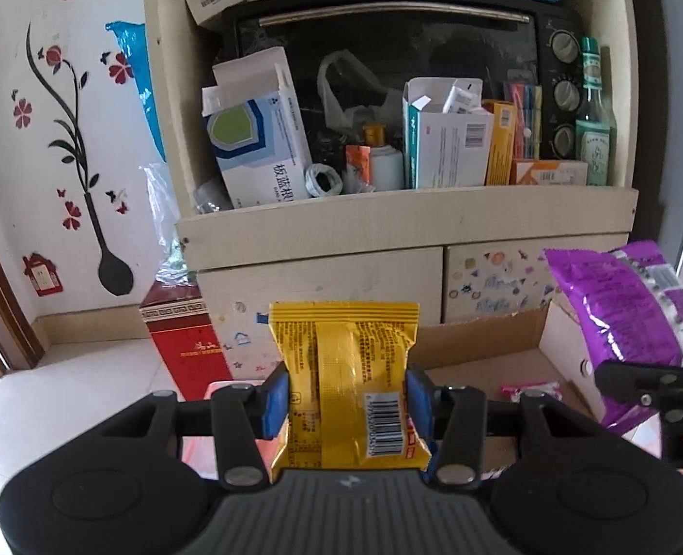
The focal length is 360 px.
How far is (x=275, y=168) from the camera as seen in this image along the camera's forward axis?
342mm

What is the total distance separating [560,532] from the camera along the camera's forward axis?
0.038 meters

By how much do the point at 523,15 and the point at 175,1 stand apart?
386 mm

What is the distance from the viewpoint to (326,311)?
0.155 m

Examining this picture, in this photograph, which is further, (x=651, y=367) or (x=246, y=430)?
(x=651, y=367)

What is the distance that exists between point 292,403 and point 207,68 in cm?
40.0

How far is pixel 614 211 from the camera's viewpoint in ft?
1.126

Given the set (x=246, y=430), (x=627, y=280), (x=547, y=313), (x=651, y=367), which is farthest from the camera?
(x=547, y=313)

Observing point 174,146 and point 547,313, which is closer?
point 174,146

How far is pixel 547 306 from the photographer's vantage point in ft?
1.254

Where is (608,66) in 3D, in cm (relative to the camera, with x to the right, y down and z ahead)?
(33.5, -27.2, 30.3)

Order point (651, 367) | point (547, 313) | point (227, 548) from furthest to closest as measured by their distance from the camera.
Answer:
point (547, 313)
point (651, 367)
point (227, 548)

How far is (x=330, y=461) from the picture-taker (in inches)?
4.79

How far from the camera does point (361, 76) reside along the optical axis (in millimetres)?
370

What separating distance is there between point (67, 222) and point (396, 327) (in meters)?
1.066

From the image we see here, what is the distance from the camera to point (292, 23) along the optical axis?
0.320 m

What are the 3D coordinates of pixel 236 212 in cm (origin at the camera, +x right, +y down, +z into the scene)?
(-10.3, -6.3, 33.9)

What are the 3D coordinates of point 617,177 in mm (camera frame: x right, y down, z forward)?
(351, -130, 348)

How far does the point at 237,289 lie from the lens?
379mm

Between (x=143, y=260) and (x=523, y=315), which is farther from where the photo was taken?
(x=143, y=260)

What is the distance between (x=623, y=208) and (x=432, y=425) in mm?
421

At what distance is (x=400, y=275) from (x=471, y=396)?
0.287 m

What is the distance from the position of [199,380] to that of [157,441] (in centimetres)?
67.7
